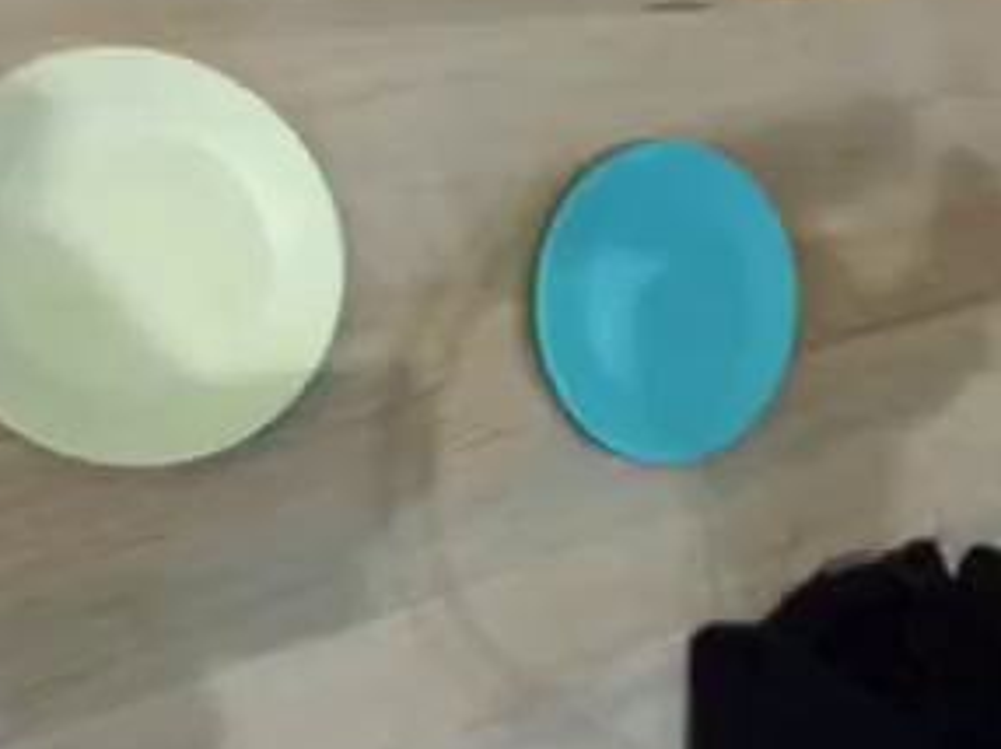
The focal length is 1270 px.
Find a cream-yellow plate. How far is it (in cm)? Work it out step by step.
Location: (120, 201)
Edges: (126, 50), (126, 463)
Span in the image = 463 - 50 = 413 px
Physical span ≈ 11.4 cm
Distance = focal length * physical span / span in the image = 1270 * 11.4 / 413 = 35.1 cm
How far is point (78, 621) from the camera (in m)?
0.363
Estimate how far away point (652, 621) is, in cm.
48.1
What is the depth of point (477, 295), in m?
0.426
